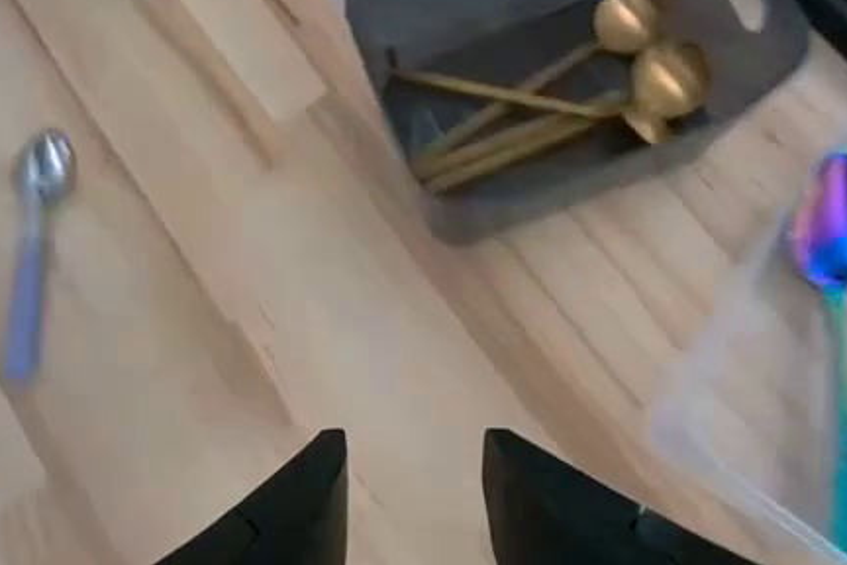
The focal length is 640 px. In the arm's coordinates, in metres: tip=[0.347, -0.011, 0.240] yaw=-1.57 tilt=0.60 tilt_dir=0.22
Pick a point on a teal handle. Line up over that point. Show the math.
Teal handle: pixel (840, 340)
Where the gripper would land: (448, 476)
Offset right in the picture ≈ 0.210 m
Offset up in the picture ≈ 0.071 m
Picture right, in the arm's axes = (cos(yaw), sin(yaw)) = (cos(-1.57), sin(-1.57)) = (0.001, -1.000)
Picture up, in the arm's axes = (-sin(yaw), cos(yaw)) = (1.000, 0.001)
Move = offset right * picture right + offset up * picture up = 0.210 * (0.001, -1.000) + 0.071 * (1.000, 0.001) = (0.071, -0.210) m
Target = tip + move = (0.347, -0.011) + (0.071, -0.210) = (0.418, -0.221) m
Length of the move = sqrt(0.071^2 + (-0.210)^2) = 0.222 m
Already lined up (within 0.02 m)? 0.222 >= 0.02, so no
